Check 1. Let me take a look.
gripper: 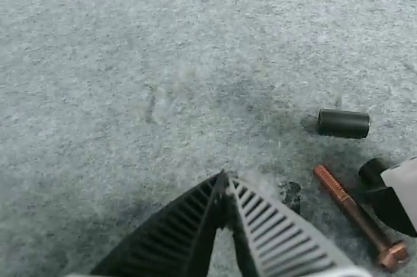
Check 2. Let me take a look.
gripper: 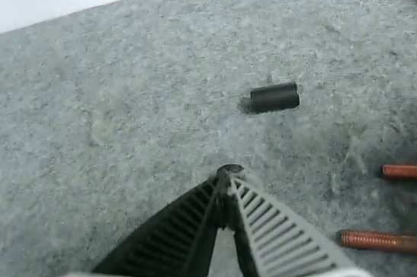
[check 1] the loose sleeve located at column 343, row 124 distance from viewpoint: 23.9 centimeters.
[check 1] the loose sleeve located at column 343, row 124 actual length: 3.5 centimeters.
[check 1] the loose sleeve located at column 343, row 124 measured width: 1.8 centimeters.
